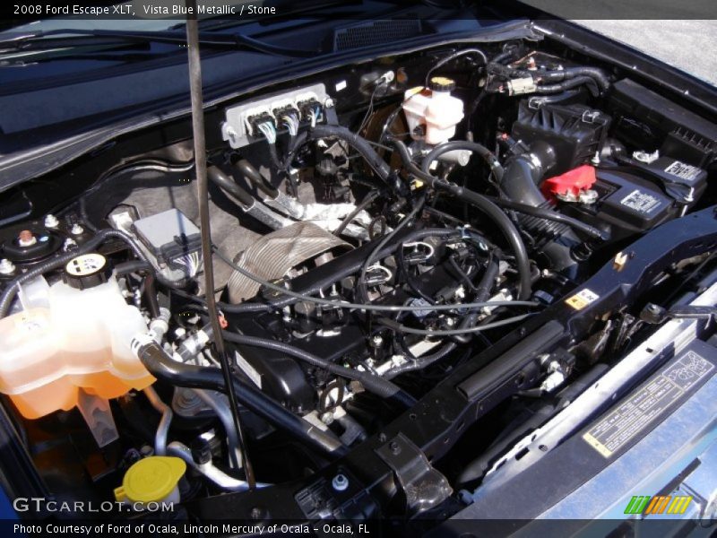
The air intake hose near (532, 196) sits 1.57 metres from the camera.
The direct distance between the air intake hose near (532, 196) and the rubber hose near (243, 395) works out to 0.67 metres.
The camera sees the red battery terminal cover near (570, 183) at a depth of 1.60 metres.
